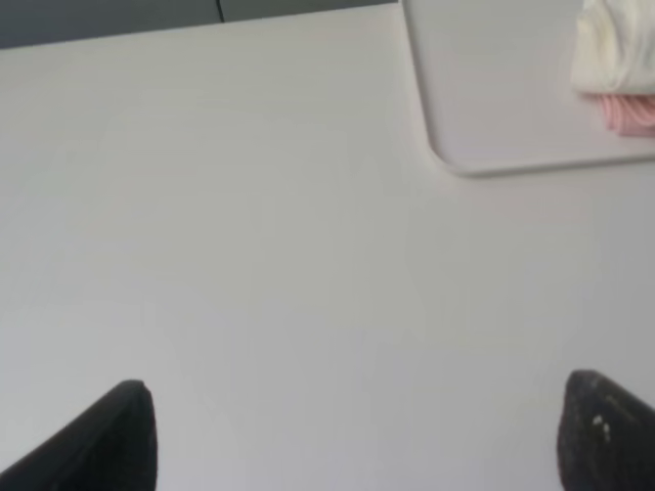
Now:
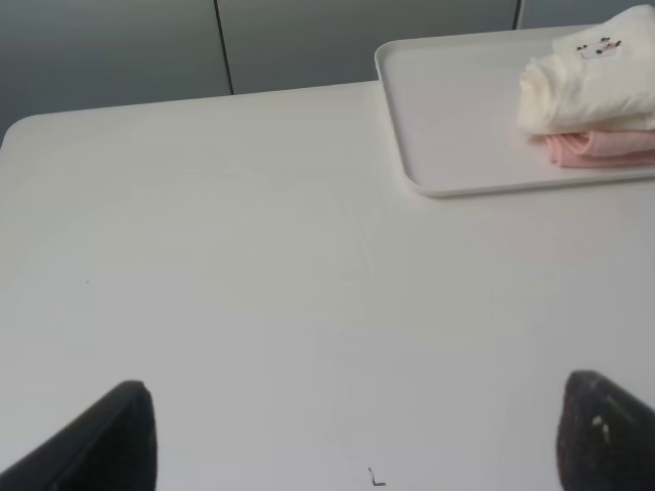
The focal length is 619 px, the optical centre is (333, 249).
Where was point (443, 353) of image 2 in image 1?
[470, 394]
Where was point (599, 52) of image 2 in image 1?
out of view
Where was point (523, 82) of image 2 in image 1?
[581, 21]
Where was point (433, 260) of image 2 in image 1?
[460, 267]
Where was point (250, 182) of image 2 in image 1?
[242, 154]
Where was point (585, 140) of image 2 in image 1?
[653, 109]
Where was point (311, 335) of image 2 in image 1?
[317, 368]
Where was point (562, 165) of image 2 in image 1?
[621, 133]
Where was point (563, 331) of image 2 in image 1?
[609, 367]
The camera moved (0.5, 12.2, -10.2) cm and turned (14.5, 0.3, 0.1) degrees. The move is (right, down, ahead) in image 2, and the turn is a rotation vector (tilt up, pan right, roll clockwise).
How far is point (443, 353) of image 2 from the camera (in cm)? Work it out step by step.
Same point in image 1: (470, 394)
Lens distortion: small
Corrected for the turn = (470, 394) rotated by (-14.5, -0.3, -0.1) degrees = (480, 573)
Parallax in y = 573 - 353 = 220 px
Pixels from centre = 573 - 249 = 324 px
Depth = (focal length · move down - pixels from centre · move ahead) / parallax = (619 · 12.2 - 324 · (-10.2)) / 220 = (7551.8 - (-3304.8)) / 220 = 10856.6 / 220 = 49.3 cm
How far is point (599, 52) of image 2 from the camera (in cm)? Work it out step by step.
Same point in image 1: out of view, so can't triangulate
Estimated depth ≈ 63.2 cm
